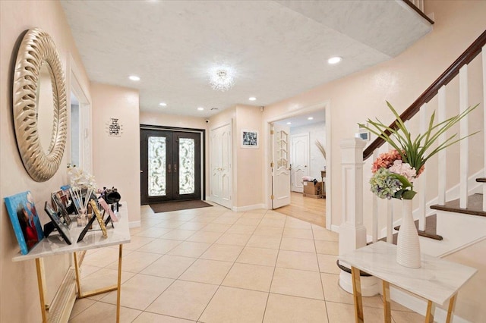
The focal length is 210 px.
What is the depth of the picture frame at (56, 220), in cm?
106.7
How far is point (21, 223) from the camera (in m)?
0.940
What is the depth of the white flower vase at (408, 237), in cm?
114.2
